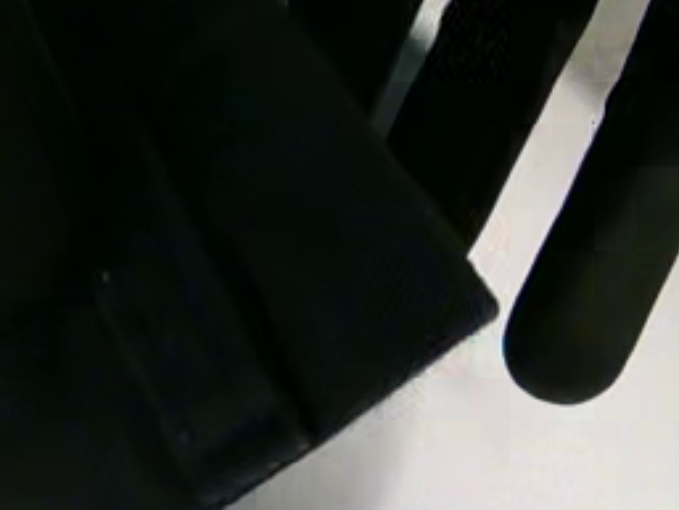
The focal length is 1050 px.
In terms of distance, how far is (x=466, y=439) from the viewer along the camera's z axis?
26.6cm

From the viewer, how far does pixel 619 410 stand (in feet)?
1.115

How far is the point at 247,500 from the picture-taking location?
0.200 meters

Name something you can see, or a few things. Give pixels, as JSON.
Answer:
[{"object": "garment", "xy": [204, 273]}]

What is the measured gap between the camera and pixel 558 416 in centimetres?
30.8

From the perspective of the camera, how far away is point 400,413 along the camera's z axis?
10.04 inches
